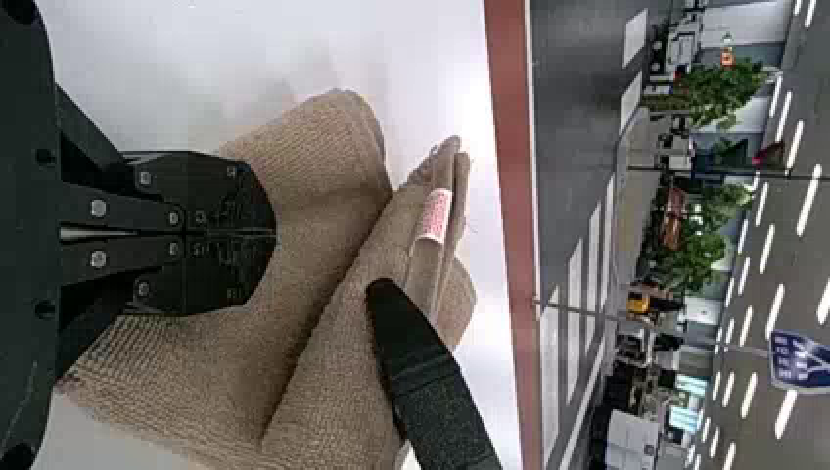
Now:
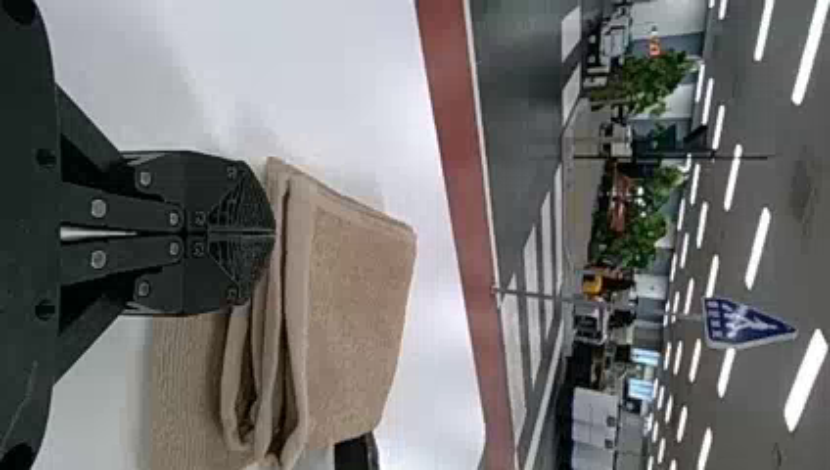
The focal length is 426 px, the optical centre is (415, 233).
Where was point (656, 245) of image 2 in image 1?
[712, 267]
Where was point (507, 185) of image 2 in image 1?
[556, 193]
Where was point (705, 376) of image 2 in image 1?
[760, 414]
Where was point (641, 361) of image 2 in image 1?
[686, 389]
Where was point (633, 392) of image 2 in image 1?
[674, 421]
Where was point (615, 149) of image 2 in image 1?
[674, 162]
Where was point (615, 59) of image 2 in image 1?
[682, 67]
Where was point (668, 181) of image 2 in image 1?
[732, 199]
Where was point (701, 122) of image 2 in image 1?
[775, 138]
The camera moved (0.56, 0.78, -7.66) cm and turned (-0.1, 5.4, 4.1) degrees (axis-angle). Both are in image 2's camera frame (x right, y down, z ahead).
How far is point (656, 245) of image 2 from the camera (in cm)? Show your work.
In image 1: (712, 267)
Lens distortion: small
With the camera's turn undone = (712, 267) rotated by (0.1, -5.4, -4.1) degrees = (657, 246)
Shift in x = 657 − 656 = 1 px, too small to triangulate
Depth ≈ 860.1 cm
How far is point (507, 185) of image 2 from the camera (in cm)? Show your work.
In image 1: (556, 193)
Lens distortion: small
With the camera's turn undone = (556, 193) rotated by (0.1, -5.4, -4.1) degrees = (510, 185)
Shift in x = 510 − 507 = 3 px, too small to triangulate
Depth ≈ 372.5 cm
